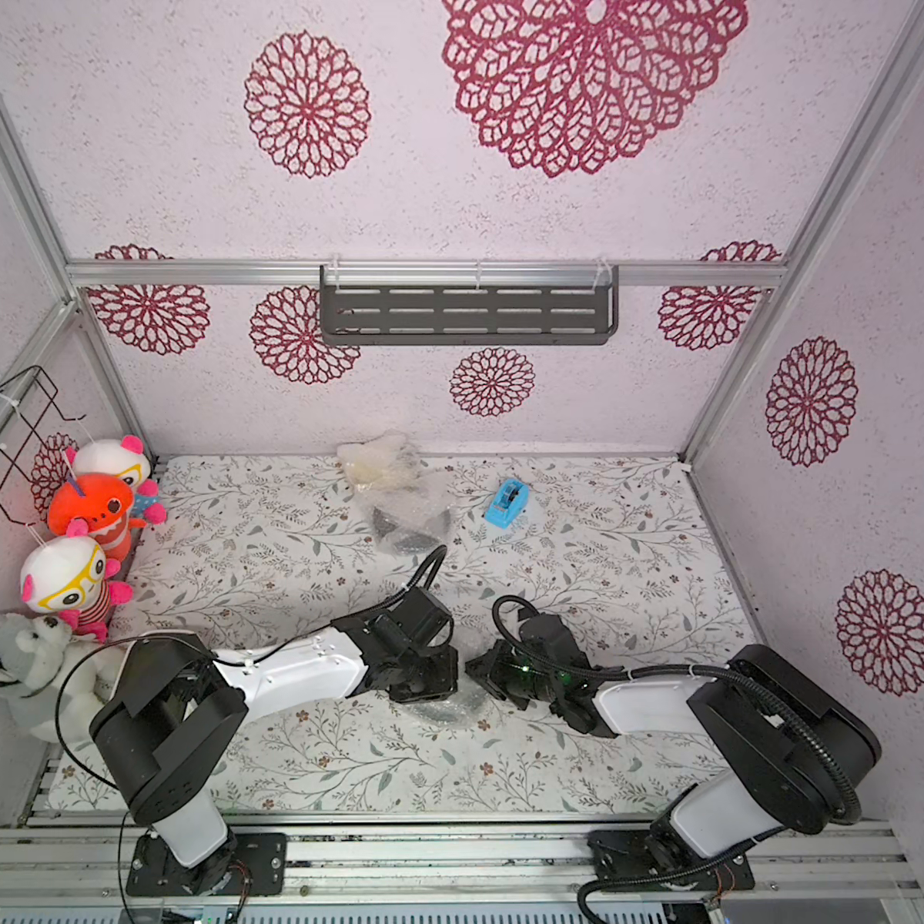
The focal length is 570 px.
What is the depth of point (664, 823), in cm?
66.3
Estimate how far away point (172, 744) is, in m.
0.45
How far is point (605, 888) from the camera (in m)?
0.73
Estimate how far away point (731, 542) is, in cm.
116.3
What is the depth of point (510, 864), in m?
0.77
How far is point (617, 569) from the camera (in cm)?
106.4
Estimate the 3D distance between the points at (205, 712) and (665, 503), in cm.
101.6
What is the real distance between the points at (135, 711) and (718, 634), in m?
0.92
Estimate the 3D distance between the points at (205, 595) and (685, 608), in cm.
85.1
